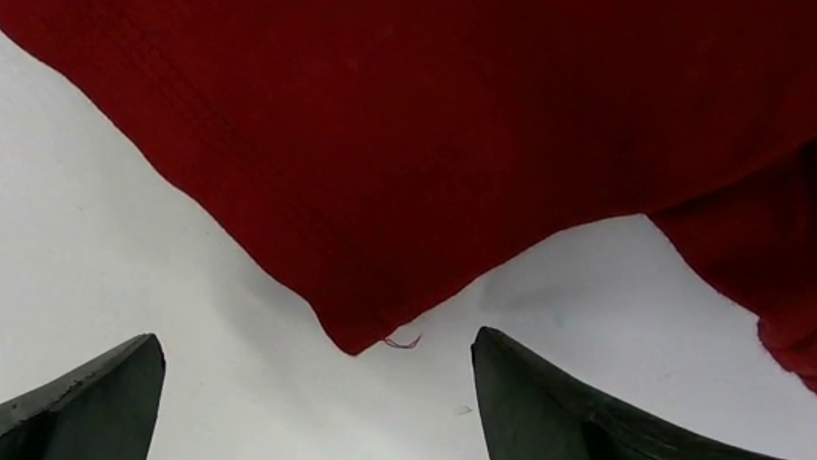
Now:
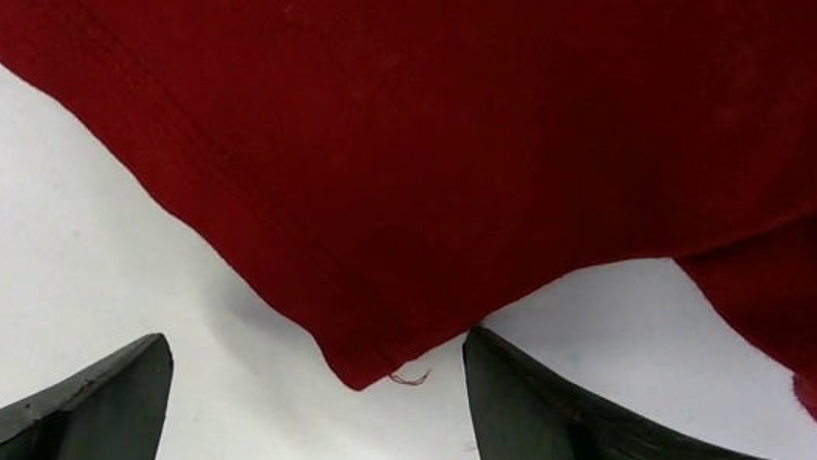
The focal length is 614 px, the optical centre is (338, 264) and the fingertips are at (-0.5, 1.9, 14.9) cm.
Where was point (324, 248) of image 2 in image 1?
[321, 214]
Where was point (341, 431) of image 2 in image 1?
[338, 398]
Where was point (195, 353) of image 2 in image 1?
[194, 326]
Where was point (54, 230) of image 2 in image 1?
[58, 205]
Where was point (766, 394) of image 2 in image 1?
[736, 342]
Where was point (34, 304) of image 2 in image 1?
[37, 281]
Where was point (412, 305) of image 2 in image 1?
[405, 268]
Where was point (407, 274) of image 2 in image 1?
[401, 238]
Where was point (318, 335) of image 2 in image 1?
[314, 302]
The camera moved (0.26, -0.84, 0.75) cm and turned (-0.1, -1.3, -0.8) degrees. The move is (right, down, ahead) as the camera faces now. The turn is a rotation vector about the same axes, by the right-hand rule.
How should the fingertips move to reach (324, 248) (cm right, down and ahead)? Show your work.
Match in image 1: (321, 214)
Lens distortion: small
Without the rotation = (321, 214) rotated by (0.1, 1.3, 0.8) degrees = (336, 213)
Shift in y = 213 - 248 = -35 px
Pixels from centre = 213 - 264 = -51 px
Depth = (focal length × move down - pixels from centre × move ahead) / shift = (614 × (-0.84) - (-51) × 0.75) / (-35) = (-515.76 - (-38.25)) / (-35) = -477.51 / (-35) = 13.6 cm
Right of the camera = (x - centre x) × depth / focal length = (324 - 338) × 13.6 / 614 = -0.3 cm
Down from the camera = (y - centre y) × depth / focal length = (248 - 264) × 13.6 / 614 = -0.4 cm
From the fingertips = (right, down, depth) - fingertips = (-0.3, -0.4, 13.6) - (-0.5, 1.9, 14.9) = (0.2, -2.3, -1.3) cm
Between the fingers? no
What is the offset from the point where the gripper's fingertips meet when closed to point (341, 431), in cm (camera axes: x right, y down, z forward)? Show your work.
Match in image 1: (338, 398)
Lens distortion: small
Without the rotation = (338, 398) rotated by (0.1, 1.3, 0.8) degrees = (350, 397)
Shift in y = 397 - 431 = -34 px
Pixels from centre = 397 - 264 = 133 px
Depth = (focal length × move down - pixels from centre × move ahead) / shift = (614 × (-0.84) - 133 × 0.75) / (-34) = (-515.76 - 99.75) / (-34) = -615.51 / (-34) = 18.1 cm
Right of the camera = (x - centre x) × depth / focal length = (341 - 338) × 18.1 / 614 = 0.1 cm
Down from the camera = (y - centre y) × depth / focal length = (431 - 264) × 18.1 / 614 = 4.9 cm
From the fingertips = (right, down, depth) - fingertips = (0.1, 4.9, 18.1) - (-0.5, 1.9, 14.9) = (0.6, 3.0, 3.2) cm
Between the fingers? no
